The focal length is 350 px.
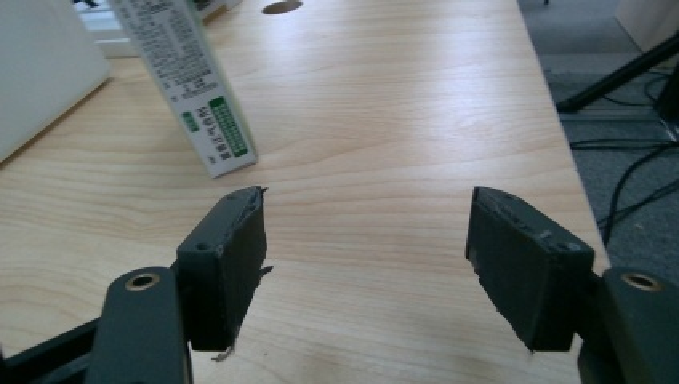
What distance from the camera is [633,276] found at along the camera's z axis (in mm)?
63

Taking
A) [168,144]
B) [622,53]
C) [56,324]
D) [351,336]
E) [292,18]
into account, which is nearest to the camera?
[351,336]

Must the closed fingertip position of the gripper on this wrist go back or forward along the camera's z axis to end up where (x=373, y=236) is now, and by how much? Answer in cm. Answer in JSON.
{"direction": "forward", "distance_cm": 3.9}

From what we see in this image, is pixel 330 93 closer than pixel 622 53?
Yes

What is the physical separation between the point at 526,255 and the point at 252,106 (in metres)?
0.218

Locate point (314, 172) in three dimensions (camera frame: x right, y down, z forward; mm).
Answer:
(-13, -11, 188)

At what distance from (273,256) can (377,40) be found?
0.749ft

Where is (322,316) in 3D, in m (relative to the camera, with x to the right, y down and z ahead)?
(-0.006, 0.046, 0.128)

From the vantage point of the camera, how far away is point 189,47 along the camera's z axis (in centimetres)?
15.1

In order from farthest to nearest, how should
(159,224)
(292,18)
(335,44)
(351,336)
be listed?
1. (292,18)
2. (335,44)
3. (159,224)
4. (351,336)

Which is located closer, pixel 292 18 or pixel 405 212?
pixel 405 212

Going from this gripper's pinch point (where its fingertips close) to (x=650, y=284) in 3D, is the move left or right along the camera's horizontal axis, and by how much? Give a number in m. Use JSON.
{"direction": "right", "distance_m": 0.048}

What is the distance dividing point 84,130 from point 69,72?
60 mm

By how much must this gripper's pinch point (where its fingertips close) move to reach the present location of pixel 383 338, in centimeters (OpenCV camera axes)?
(0.7, 4.4, 0.7)

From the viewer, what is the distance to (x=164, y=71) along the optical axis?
0.153 meters

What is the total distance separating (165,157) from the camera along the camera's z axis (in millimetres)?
219

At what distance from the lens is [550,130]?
0.184m

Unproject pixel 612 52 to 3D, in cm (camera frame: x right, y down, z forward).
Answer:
(115.0, -58.7, 145.1)

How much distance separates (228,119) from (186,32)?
0.044 metres

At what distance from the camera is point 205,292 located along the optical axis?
0.224 feet

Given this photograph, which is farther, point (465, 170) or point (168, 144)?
point (168, 144)

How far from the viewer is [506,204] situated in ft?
0.279

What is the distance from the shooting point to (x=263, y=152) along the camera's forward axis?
0.678 feet

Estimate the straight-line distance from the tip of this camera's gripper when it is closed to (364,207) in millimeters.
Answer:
52

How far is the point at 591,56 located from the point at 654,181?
751mm

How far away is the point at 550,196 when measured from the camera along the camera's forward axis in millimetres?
153

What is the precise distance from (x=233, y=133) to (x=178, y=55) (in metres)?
0.046
